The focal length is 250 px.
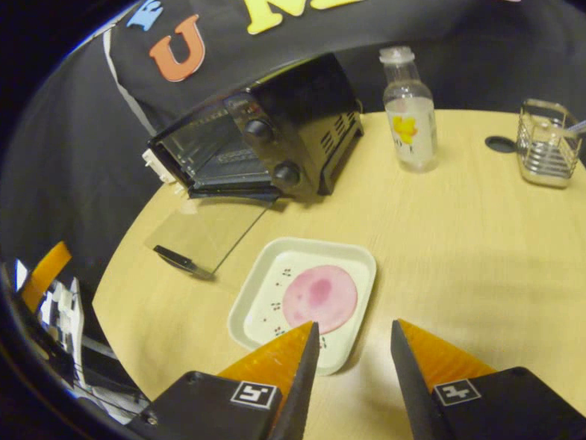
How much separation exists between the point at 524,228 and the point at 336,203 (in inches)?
9.26

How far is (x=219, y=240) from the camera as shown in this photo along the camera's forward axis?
1.261 ft

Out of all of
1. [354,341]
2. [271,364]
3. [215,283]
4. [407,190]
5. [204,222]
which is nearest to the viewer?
[271,364]

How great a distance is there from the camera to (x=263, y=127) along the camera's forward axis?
0.779 feet

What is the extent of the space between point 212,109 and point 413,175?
0.277 metres

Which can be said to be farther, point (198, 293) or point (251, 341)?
point (198, 293)

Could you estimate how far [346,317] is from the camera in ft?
0.641

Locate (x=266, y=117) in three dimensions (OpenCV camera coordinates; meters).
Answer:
(-0.034, -0.120, 0.228)

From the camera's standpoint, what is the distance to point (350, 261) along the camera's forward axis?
0.778 ft

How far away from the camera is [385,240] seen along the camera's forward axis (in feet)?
0.773

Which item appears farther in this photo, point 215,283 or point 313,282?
point 215,283

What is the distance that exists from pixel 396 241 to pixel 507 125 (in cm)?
33.8

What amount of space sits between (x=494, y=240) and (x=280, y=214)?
279mm

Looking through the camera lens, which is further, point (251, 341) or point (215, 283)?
point (215, 283)

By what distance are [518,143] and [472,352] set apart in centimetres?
29.1

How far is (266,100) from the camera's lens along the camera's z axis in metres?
0.218

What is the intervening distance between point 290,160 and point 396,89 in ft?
0.510

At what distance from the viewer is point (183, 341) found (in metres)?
0.279

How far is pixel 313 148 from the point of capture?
0.931 feet

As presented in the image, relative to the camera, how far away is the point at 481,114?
0.302 meters

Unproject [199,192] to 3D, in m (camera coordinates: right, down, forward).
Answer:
(-0.199, -0.066, 0.470)

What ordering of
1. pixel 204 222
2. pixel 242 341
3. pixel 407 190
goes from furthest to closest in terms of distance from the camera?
pixel 204 222 → pixel 407 190 → pixel 242 341

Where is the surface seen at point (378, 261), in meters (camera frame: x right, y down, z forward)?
(0.084, 0.048, 0.223)
